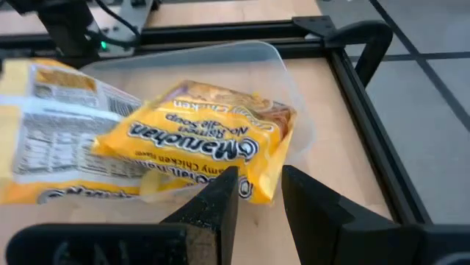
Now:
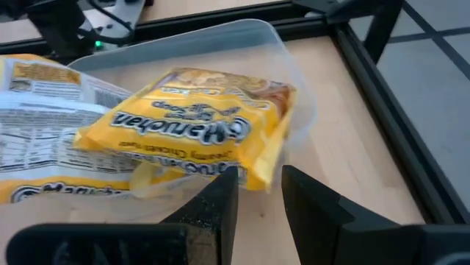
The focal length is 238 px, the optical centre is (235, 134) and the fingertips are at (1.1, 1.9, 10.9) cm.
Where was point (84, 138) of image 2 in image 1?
[102, 145]
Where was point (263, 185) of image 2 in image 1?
[265, 199]
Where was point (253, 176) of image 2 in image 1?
[257, 190]
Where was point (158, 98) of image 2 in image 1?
[171, 111]
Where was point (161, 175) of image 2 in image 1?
[168, 182]
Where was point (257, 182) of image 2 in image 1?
[260, 196]
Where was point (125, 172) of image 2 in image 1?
[135, 178]
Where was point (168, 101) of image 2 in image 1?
[180, 114]
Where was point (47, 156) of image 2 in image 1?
[68, 161]
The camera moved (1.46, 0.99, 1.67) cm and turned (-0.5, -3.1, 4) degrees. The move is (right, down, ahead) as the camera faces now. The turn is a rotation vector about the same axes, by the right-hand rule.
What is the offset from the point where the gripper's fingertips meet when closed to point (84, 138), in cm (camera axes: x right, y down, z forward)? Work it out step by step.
Same point in image 1: (102, 145)
Lens distortion: small
With the camera's turn undone = (102, 145) rotated by (0.5, 3.1, -4) degrees = (119, 151)
Shift in x = 119 - 84 = 35 px
Pixels from centre = 119 - 235 = -116 px
Depth = (focal length * move right - pixels from centre * move ahead) / shift = (238 * 1.46 - (-116) * 1.67) / 35 = (347.48 - (-193.72)) / 35 = 541.2 / 35 = 15.5 cm
Right of the camera = (x - centre x) * depth / focal length = (84 - 235) * 15.5 / 238 = -9.8 cm
Down from the camera = (y - centre y) * depth / focal length = (138 - 134) * 15.5 / 238 = 0.3 cm
Offset = (right, down, depth) - fingertips = (-9.8, 0.3, 15.5) - (1.1, 1.9, 10.9) = (-10.9, -1.6, 4.6) cm
Would closing now pinch that exact spot? no
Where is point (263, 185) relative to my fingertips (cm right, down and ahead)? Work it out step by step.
Same point in image 1: (265, 199)
Lens distortion: small
With the camera's turn undone = (265, 199) rotated by (0.5, 3.1, -4) degrees = (283, 195)
Shift in x = 283 - 263 = 20 px
Pixels from centre = 283 - 235 = 48 px
Depth = (focal length * move right - pixels from centre * move ahead) / shift = (238 * 1.46 - 48 * 1.67) / 20 = (347.48 - 80.16) / 20 = 267.32 / 20 = 13.4 cm
Right of the camera = (x - centre x) * depth / focal length = (263 - 235) * 13.4 / 238 = 1.6 cm
Down from the camera = (y - centre y) * depth / focal length = (185 - 134) * 13.4 / 238 = 2.9 cm
Offset = (right, down, depth) - fingertips = (1.6, 2.9, 13.4) - (1.1, 1.9, 10.9) = (0.5, 1.0, 2.5) cm
Would closing now pinch that exact spot? no
